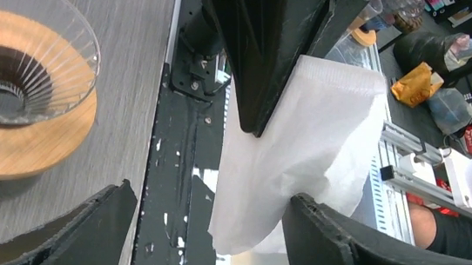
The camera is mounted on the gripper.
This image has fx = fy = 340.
Input: Horizontal position check: is the dripper located at (95, 54) right or left of the coffee filter located at (317, 141) in the image?
Output: left
Input: To end up at the coffee filter located at (317, 141), should the black rail located at (160, 228) be nudged left or right?
Output: right
Input: From the camera's viewpoint, does the dripper located at (95, 54) sit closer or farther than the coffee filter located at (317, 141)?
Output: farther
Input: In image coordinates, must the coffee filter located at (317, 141) move up or down to reach the black rail located at (160, 228)?
Output: down
Input: Destination is the coffee filter located at (317, 141). Moving the black rail located at (160, 228) there: closer to the camera or farther from the camera?
Output: closer
Input: Looking at the frame, which way is the dripper located at (95, 54) from the coffee filter located at (317, 141), up or down?
Output: up
